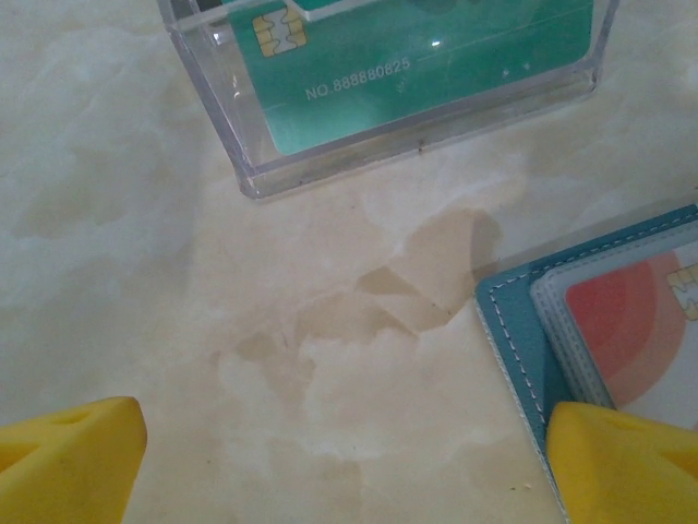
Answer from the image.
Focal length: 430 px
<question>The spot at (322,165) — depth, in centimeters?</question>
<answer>approximately 12.1 centimeters</answer>
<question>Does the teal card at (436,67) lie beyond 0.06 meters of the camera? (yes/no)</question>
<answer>yes</answer>
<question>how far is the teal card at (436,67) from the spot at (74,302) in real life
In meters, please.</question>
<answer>approximately 0.117 meters</answer>
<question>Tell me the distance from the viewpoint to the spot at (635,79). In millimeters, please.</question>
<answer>approximately 122 millimeters</answer>
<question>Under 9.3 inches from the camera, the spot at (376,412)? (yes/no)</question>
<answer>yes</answer>
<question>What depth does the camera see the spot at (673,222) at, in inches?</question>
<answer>approximately 4.2 inches</answer>
